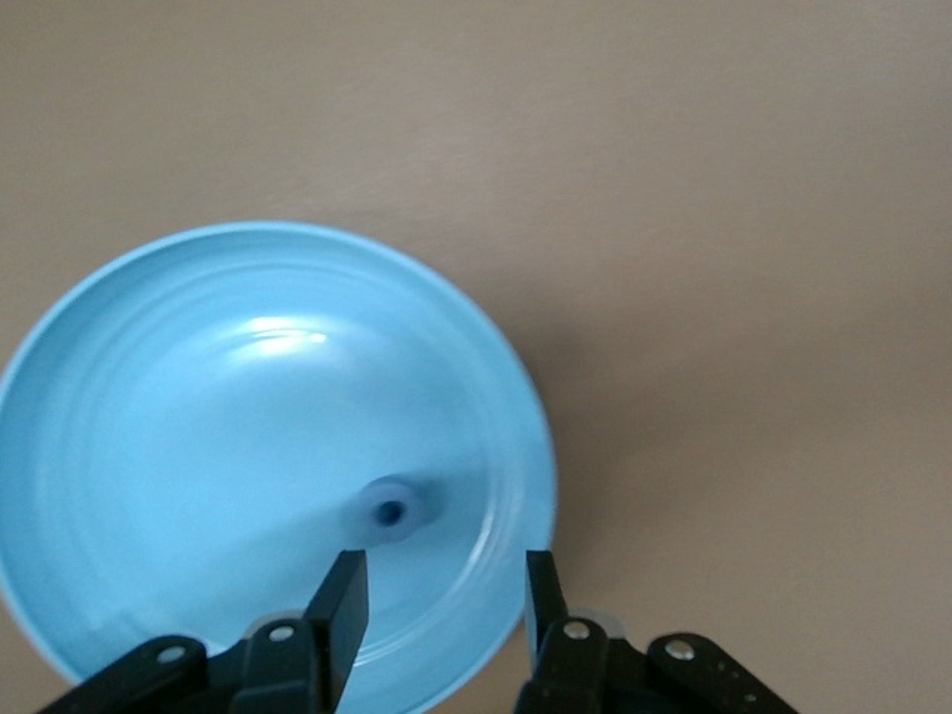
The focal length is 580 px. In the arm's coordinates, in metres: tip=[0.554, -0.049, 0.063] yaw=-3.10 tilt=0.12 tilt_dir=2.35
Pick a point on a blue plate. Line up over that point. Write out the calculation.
Blue plate: at (256, 400)
Going straight down, the gripper lands at: (441, 495)
Gap right in the picture ≈ -0.067 m
Gap up in the picture ≈ 0.040 m
Picture right, in the arm's axes = (cos(yaw), sin(yaw)) = (cos(-3.10), sin(-3.10)) = (-0.999, -0.042)
Picture up, in the arm's axes = (-sin(yaw), cos(yaw)) = (0.042, -0.999)
Move = gap right * picture right + gap up * picture up = -0.067 * (-0.999, -0.042) + 0.040 * (0.042, -0.999) = (0.069, -0.037) m
Target = tip + move = (0.554, -0.049) + (0.069, -0.037) = (0.623, -0.086) m
Distance to move = sqrt(0.069^2 + (-0.037)^2) = 0.078 m
Already lined up (within 0.02 m)? 0.078 >= 0.02, so no
